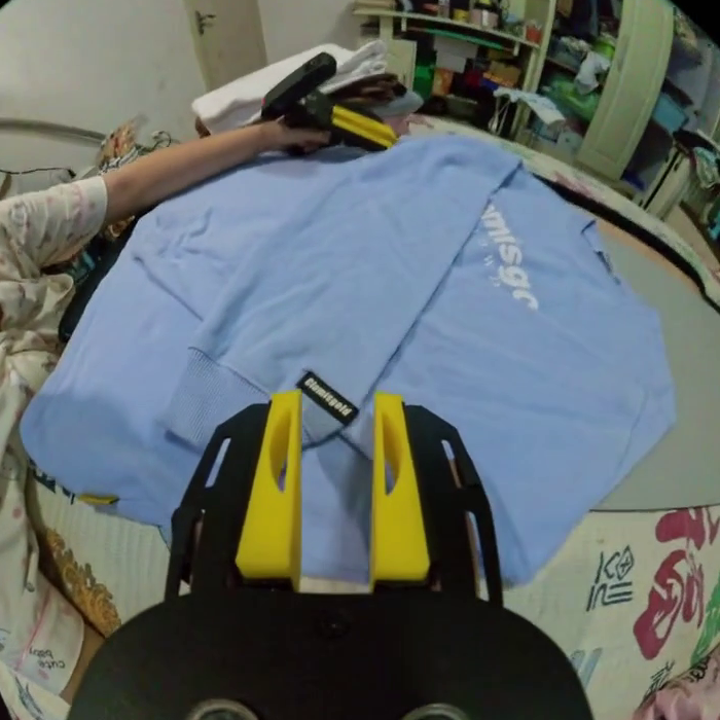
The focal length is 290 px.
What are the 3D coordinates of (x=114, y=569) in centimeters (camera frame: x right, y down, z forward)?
(-30.4, 25.0, 21.1)

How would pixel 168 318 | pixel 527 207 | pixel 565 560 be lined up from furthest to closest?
pixel 527 207
pixel 168 318
pixel 565 560

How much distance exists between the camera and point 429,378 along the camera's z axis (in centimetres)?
32.2

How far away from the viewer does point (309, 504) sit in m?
0.254

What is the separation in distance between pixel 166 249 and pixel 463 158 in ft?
2.051

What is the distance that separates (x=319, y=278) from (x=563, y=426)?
361mm

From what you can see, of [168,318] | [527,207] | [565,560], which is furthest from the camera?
[527,207]

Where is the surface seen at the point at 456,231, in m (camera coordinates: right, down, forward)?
(0.160, -0.213, 0.450)

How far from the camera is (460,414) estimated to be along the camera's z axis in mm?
306

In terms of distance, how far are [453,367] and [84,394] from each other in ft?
1.631

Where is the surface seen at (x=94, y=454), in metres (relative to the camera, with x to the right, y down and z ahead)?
(-0.331, 0.106, 0.251)

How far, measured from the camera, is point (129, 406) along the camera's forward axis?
0.291 metres

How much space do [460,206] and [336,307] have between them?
33.5 cm

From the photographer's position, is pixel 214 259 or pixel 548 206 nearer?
pixel 214 259

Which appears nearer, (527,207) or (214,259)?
(214,259)

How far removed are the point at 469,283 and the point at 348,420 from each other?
28.5cm

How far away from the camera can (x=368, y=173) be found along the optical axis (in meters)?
0.496

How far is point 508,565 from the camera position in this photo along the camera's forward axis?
0.231 m

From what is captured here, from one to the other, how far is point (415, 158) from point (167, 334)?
56.9 cm

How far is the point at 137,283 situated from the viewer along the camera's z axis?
1.278 feet

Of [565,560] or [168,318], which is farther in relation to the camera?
[168,318]

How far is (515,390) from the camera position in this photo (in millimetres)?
333

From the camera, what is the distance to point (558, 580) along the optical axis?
224mm
